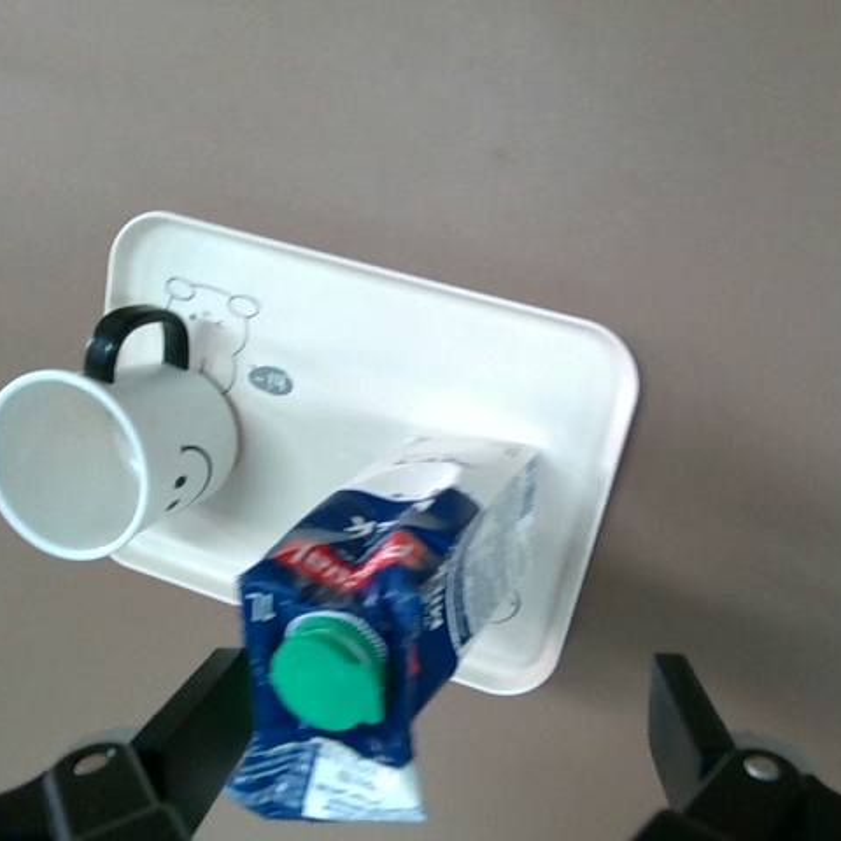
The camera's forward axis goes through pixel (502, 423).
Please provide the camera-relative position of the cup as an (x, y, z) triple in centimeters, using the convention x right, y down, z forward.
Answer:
-23.8, 1.8, 39.4
